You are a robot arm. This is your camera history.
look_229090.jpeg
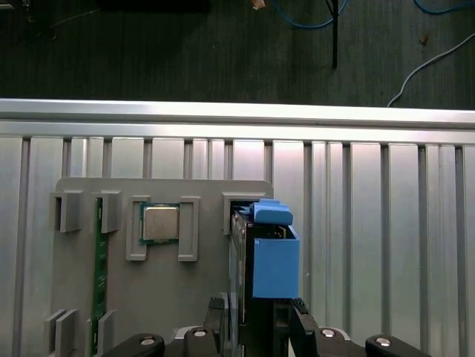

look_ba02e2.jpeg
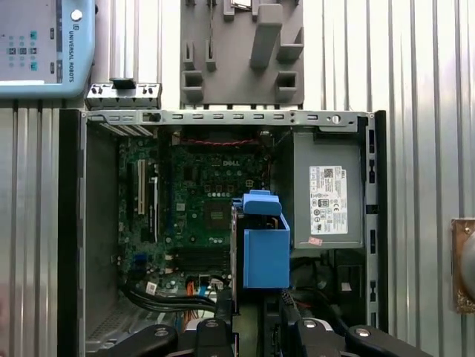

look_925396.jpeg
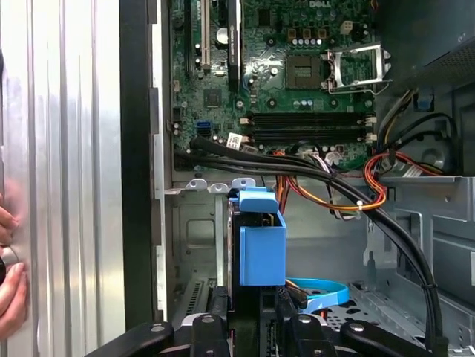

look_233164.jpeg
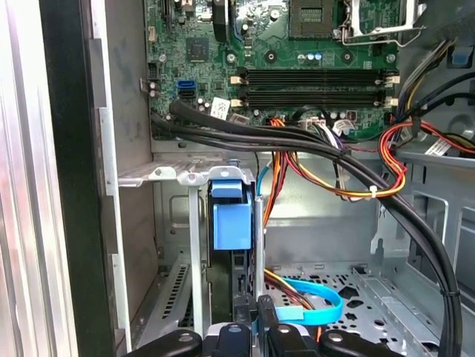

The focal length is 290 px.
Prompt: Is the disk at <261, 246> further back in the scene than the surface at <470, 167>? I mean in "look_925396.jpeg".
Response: no

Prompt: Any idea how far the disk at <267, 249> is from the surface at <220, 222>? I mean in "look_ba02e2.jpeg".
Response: 34.3 cm

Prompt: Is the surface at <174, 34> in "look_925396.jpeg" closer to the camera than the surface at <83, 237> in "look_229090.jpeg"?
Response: no

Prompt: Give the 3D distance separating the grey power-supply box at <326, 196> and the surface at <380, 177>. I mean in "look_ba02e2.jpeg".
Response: 6.1 cm

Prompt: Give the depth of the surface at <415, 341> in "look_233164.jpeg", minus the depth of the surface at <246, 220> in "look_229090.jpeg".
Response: 7.5 cm

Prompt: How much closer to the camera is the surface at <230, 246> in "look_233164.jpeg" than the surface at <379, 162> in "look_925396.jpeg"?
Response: 17.6 cm

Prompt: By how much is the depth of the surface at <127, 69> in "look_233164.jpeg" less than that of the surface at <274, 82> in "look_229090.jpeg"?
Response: 90.0 cm

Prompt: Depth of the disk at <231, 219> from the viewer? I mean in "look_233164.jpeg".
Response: 16.5 cm

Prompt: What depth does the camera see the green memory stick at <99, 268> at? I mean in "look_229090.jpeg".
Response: 25.5 cm

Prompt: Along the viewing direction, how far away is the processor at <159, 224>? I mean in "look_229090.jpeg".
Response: 26.7 cm

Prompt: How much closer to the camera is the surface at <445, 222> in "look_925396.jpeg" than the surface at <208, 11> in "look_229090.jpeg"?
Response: 90.1 cm

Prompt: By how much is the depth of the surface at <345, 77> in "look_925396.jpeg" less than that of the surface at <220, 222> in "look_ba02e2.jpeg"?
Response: 11.3 cm

